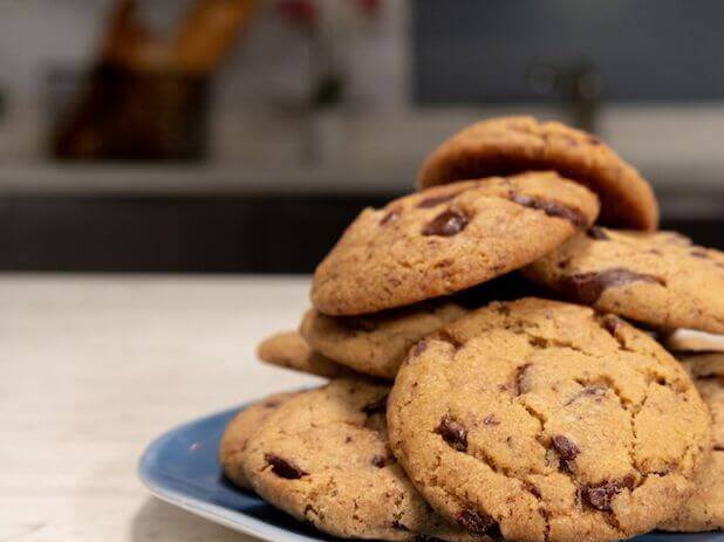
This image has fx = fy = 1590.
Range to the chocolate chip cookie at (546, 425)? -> about 38.8 cm
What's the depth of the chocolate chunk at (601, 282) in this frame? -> about 42.5 cm
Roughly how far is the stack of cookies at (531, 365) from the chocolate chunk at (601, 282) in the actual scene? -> about 3.6 cm
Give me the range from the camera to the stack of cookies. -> about 40.4 cm
